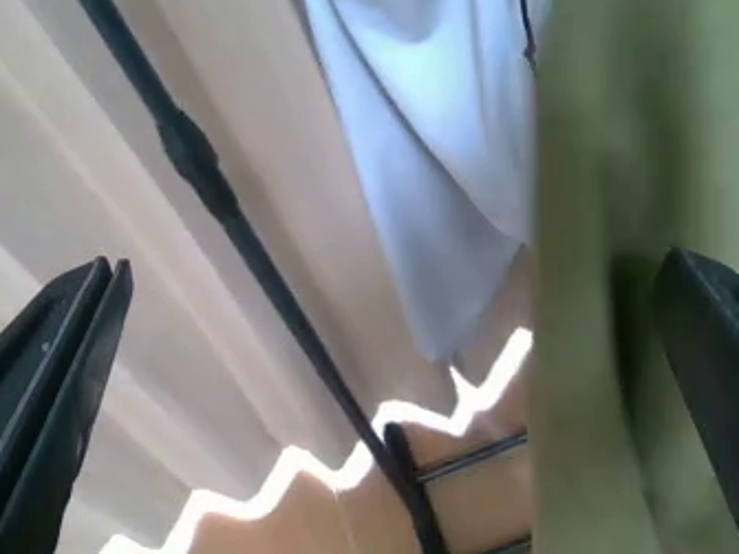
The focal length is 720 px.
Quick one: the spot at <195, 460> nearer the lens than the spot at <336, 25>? no
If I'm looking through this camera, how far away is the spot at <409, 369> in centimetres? It's 115.3 centimetres away.
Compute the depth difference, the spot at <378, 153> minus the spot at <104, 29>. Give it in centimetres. by 28.9 centimetres
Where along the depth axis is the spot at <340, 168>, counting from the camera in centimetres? It's about 80.6 centimetres away.
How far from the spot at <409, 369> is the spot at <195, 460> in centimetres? About 37.2 centimetres, straight-line.
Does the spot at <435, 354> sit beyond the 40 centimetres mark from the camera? yes
